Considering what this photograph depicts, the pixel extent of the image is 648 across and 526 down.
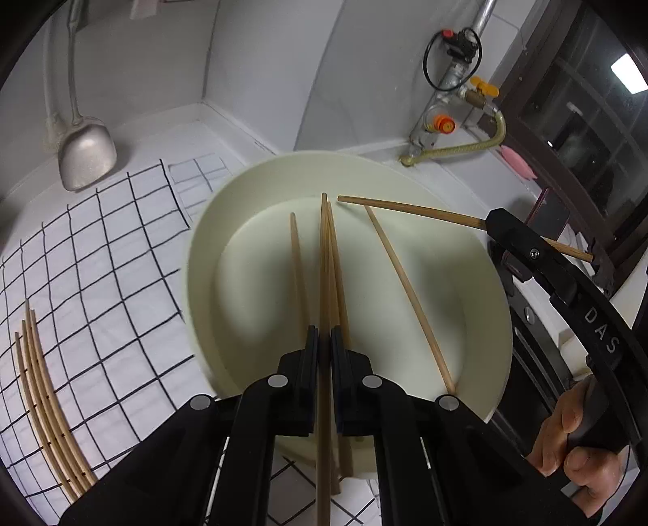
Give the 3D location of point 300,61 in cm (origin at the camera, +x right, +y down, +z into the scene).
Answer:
(-2.4, -21.3, 18.6)

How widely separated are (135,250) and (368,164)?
26.4 centimetres

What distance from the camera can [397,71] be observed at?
0.800 ft

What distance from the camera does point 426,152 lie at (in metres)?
0.399

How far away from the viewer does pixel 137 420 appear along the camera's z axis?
0.410ft

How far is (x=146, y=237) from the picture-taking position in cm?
20.7

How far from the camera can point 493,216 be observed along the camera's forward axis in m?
0.115

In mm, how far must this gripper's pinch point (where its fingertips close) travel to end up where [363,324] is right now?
88

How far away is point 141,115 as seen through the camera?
0.262 meters

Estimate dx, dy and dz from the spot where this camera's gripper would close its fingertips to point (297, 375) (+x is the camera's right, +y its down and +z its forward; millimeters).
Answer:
(-9, 3, -47)

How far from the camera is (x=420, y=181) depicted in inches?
17.13

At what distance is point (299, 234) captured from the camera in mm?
238

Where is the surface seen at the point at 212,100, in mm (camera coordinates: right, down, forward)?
(-191, -291, 319)

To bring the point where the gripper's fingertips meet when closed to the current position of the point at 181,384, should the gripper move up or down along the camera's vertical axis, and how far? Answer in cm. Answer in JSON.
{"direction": "down", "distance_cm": 5.4}

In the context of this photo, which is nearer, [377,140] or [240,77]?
[240,77]

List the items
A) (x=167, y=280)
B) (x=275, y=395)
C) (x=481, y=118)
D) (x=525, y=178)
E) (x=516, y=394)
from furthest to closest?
(x=481, y=118) > (x=525, y=178) > (x=516, y=394) > (x=167, y=280) > (x=275, y=395)

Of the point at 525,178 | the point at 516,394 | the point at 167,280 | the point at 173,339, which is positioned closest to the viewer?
the point at 173,339

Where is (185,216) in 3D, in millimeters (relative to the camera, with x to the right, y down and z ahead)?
(-149, -58, 234)

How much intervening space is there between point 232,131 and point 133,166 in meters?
0.158

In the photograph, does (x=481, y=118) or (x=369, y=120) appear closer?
(x=369, y=120)

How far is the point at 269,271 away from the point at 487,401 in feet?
0.698

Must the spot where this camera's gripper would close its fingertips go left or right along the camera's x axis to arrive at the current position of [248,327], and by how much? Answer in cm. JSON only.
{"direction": "left", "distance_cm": 5.6}

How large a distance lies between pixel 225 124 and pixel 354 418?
0.399 m

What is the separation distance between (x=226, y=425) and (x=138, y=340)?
0.155 m

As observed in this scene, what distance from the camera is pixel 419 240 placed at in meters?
0.290

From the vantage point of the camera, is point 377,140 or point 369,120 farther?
point 377,140

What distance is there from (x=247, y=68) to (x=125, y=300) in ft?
1.014
